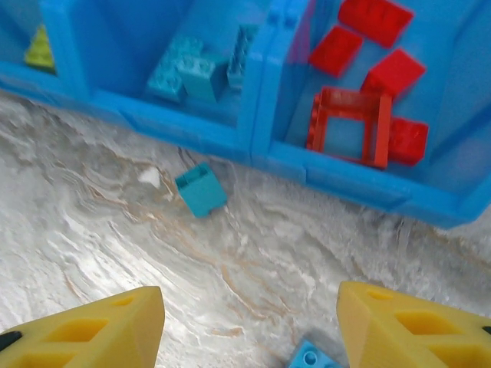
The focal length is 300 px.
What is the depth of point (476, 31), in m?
0.251
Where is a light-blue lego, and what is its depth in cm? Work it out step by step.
Location: (202, 192)
Edge pixels: (184, 201), (218, 181)
Apparent span = sqrt((218 - 184)**2 + (201 - 181)**2) = 39 px
Actual span ~ 3.1 cm
Distance from the camera = focal length * actual span / apparent span = 300 * 3.1 / 39 = 23.8 cm
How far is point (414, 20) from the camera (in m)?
0.303
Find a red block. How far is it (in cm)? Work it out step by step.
Location: (397, 72)
Edge pixels: (375, 91), (412, 58)
Apparent span = sqrt((412 - 375)**2 + (91 - 58)**2) = 50 px
Actual span ~ 4.3 cm
Distance from the camera = focal length * actual span / apparent span = 300 * 4.3 / 50 = 25.8 cm
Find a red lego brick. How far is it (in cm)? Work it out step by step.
Location: (336, 50)
Edge pixels: (322, 71), (349, 31)
Apparent span = sqrt((349 - 322)**2 + (71 - 31)**2) = 48 px
Actual span ~ 4.7 cm
Distance from the camera = focal length * actual span / apparent span = 300 * 4.7 / 48 = 29.4 cm
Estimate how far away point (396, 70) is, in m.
0.252
